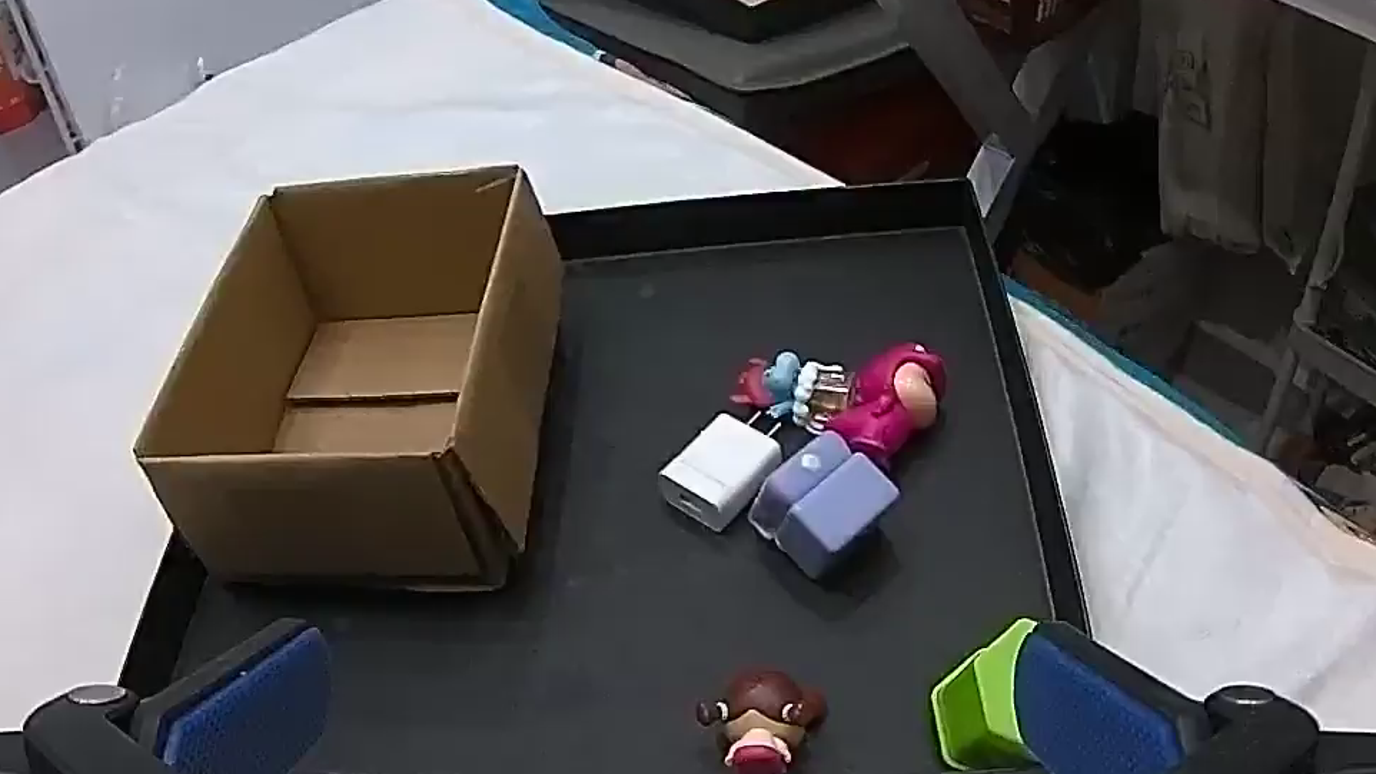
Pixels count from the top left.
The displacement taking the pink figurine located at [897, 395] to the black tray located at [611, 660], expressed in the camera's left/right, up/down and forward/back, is 13 centimetres left, 11 centimetres down and 5 centimetres back.
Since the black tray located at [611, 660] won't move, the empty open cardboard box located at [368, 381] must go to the right in the image to meet it.
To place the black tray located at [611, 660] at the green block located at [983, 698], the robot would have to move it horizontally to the right in the image.
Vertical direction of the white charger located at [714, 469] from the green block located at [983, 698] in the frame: up
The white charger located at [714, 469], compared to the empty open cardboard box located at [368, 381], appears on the right side in the image.
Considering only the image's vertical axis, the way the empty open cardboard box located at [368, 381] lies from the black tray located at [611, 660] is up.
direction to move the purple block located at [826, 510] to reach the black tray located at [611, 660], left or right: left
